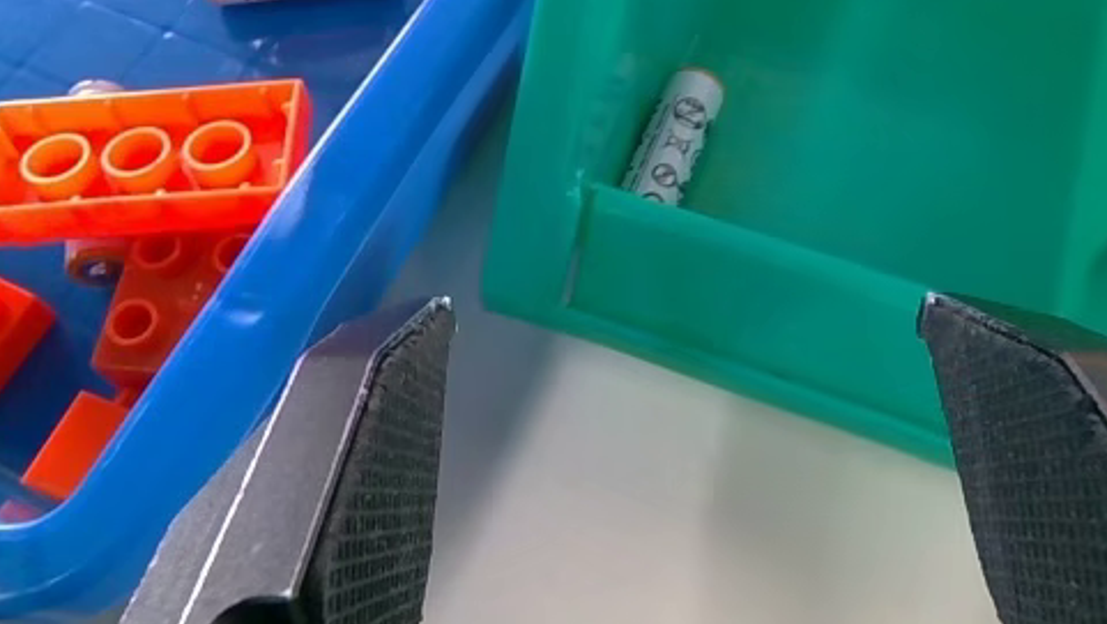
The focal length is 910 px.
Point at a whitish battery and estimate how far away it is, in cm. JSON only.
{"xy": [670, 146], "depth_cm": 20.8}
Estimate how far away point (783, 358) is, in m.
0.176
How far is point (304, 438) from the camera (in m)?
0.069
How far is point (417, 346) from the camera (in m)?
0.085
